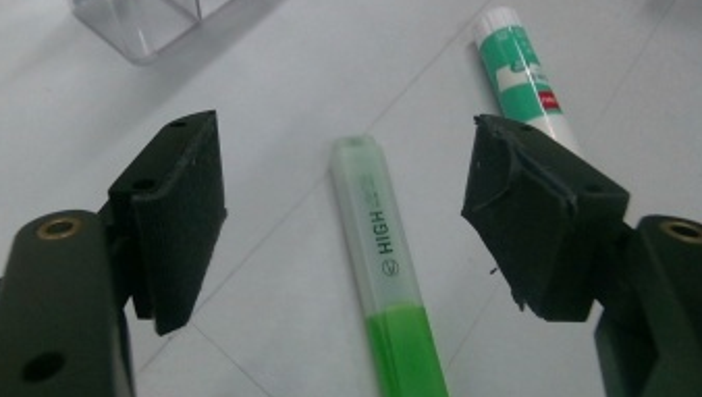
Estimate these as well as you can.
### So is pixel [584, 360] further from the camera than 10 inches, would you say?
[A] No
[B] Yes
A

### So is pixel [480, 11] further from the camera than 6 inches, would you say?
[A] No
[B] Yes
B

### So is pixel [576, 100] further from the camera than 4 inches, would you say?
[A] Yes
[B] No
A

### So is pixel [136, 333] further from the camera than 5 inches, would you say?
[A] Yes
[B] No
A

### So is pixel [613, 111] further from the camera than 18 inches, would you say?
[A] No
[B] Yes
A

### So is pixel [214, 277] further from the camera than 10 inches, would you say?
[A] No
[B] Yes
A

